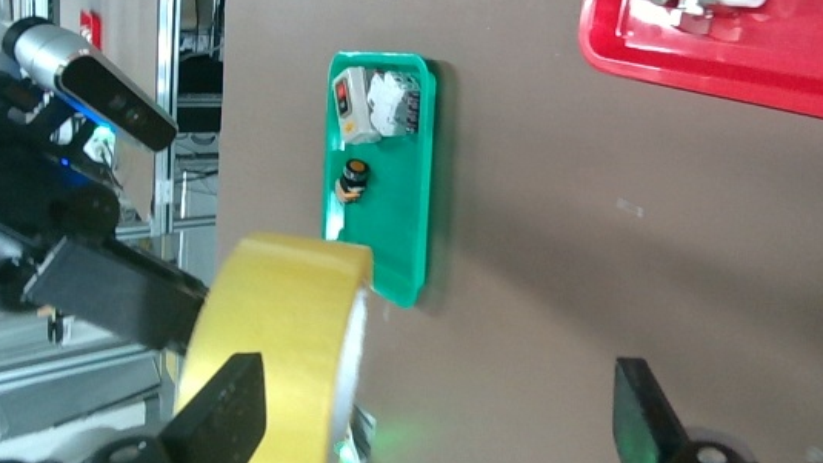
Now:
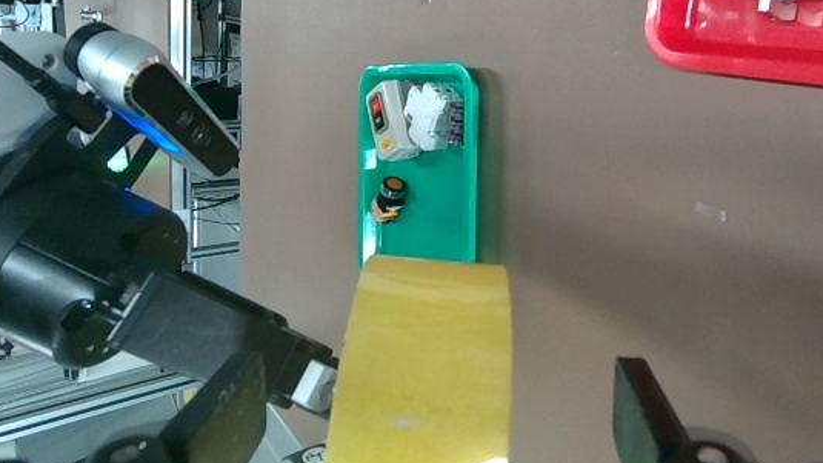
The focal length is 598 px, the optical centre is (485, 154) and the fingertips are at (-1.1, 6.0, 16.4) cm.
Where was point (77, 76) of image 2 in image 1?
[15, 62]
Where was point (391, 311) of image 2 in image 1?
[250, 273]
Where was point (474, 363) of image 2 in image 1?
[311, 324]
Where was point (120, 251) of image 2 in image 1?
[47, 217]
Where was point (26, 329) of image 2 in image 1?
out of view
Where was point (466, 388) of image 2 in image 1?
[300, 347]
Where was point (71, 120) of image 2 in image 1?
[9, 101]
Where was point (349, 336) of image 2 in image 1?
[211, 297]
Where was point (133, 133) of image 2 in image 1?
[72, 112]
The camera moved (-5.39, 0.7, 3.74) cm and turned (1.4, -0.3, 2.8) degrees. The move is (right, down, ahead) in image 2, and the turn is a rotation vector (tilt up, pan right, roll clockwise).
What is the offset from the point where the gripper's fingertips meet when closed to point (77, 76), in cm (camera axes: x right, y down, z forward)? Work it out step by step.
Match in image 1: (15, 62)
Lens distortion: small
Corrected for the turn = (15, 62) rotated by (-1.4, 0.3, -2.8) degrees = (18, 100)
Shift in x = 18 - 77 = -59 px
Pixels from centre = 18 - 485 = -467 px
Depth = (focal length * move right - pixels from centre * move ahead) / shift = (598 * (-5.39) - (-467) * 3.74) / (-59) = (-3223.22 - (-1746.58)) / (-59) = -1476.64 / (-59) = 25.0 cm
Right of the camera ≈ -17.3 cm
Down from the camera ≈ -3.3 cm
From the fingertips = (right, down, depth) - fingertips = (-17.3, -3.3, 25.0) - (-1.1, 6.0, 16.4) = (-16.2, -9.3, 8.6) cm
Between the fingers? no
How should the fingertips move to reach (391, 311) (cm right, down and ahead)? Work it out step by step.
Match in image 1: (250, 273)
Lens distortion: small
Corrected for the turn = (250, 273) rotated by (-1.4, 0.3, -2.8) degrees = (259, 299)
Shift in x = 259 - 391 = -132 px
Pixels from centre = 259 - 485 = -226 px
Depth = (focal length * move right - pixels from centre * move ahead) / shift = (598 * (-5.39) - (-226) * 3.74) / (-132) = (-3223.22 - (-845.24)) / (-132) = -2377.98 / (-132) = 18.0 cm
Right of the camera = (x - centre x) * depth / focal length = (391 - 485) * 18.0 / 598 = -2.8 cm
Down from the camera = (y - centre y) * depth / focal length = (311 - 154) * 18.0 / 598 = 4.7 cm
From the fingertips = (right, down, depth) - fingertips = (-2.8, 4.7, 18.0) - (-1.1, 6.0, 16.4) = (-1.7, -1.3, 1.6) cm
Between the fingers? no
